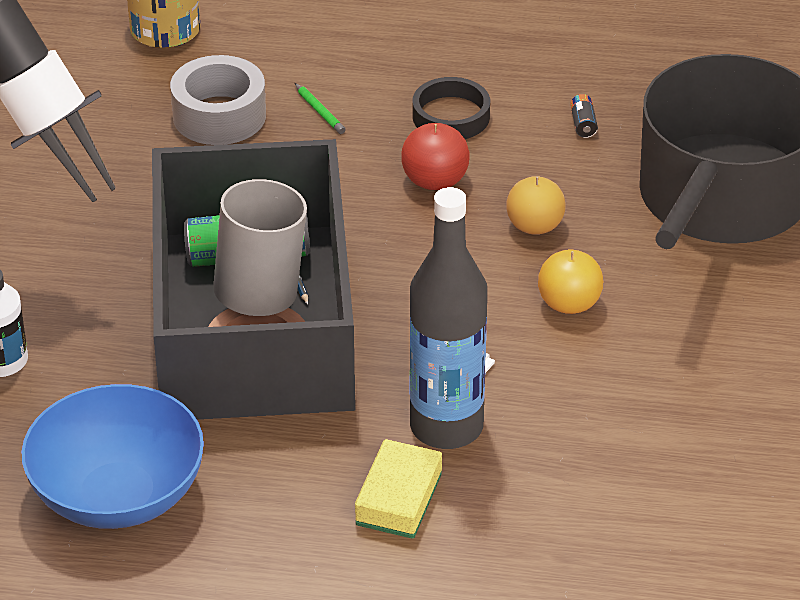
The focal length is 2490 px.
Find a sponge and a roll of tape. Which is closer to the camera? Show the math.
Sponge: at (398, 488), depth ≈ 244.5 cm
Roll of tape: at (453, 90), depth ≈ 295.8 cm
Depths: 244.5 < 295.8
Closer to the camera: sponge
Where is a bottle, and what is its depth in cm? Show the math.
Location: (448, 334)
Edge pixels: (410, 318), (486, 318)
Size in the image = 486 - 410 = 76 px
Actual size ≈ 7.4 cm
Distance from the camera = focal length * actual size / size in the image = 2490 * 7.4 / 76 = 242.4 cm
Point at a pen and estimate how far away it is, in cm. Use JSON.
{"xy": [320, 109], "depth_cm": 293.2}
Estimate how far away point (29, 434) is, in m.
2.460
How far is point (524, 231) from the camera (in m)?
2.762
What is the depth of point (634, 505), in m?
2.472
